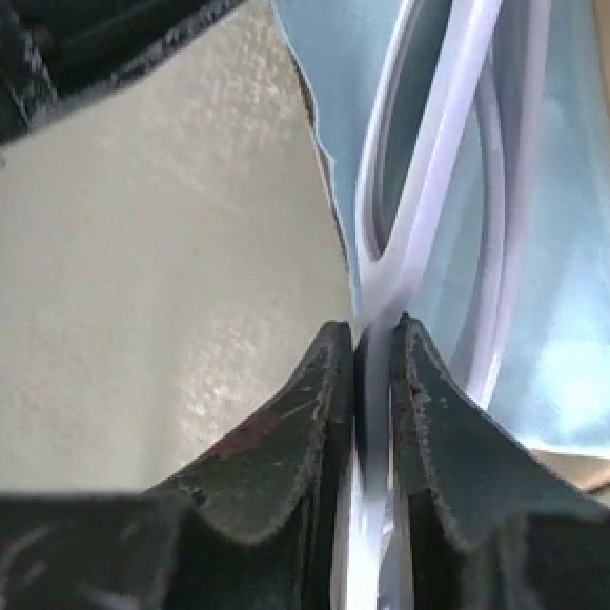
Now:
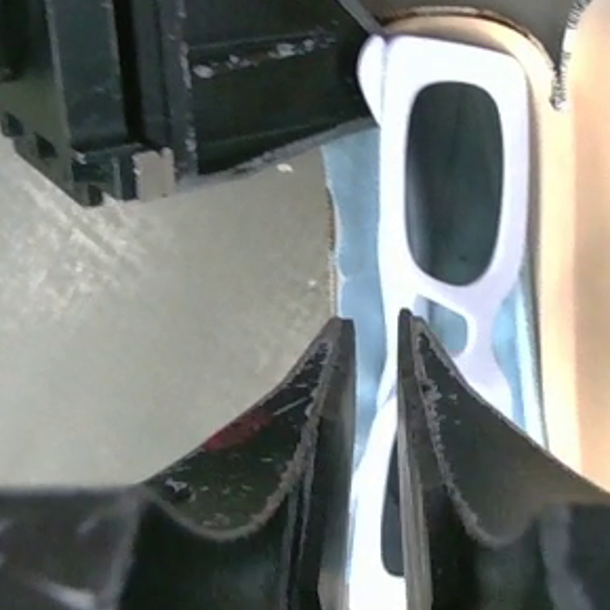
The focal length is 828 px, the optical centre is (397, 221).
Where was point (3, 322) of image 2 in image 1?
[112, 277]
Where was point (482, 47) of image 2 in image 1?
moved
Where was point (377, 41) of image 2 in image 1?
moved
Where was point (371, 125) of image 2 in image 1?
moved
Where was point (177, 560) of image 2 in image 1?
on the gripper
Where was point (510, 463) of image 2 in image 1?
on the gripper
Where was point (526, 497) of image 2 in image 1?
on the gripper
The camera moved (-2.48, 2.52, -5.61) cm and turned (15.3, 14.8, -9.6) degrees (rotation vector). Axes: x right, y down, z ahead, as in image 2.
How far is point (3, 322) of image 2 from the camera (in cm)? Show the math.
Match in image 1: (112, 277)
Lens distortion: small
Corrected for the turn = (112, 277) rotated by (-15.3, -14.8, 9.6) degrees = (-209, 454)
Disparity in x = -209 - 3 = -212 px
Pixels from centre = -209 - 397 = -606 px
Depth = (focal length * move right - pixels from centre * move ahead) / disparity = (828 * (-2.48) - (-606) * (-5.61)) / (-212) = (-2053.44 - 3399.66) / (-212) = -5453.1 / (-212) = 25.7 cm
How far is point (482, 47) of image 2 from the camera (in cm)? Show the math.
Match in image 1: it moved, so can't triangulate
Estimated depth ≈ 21.1 cm
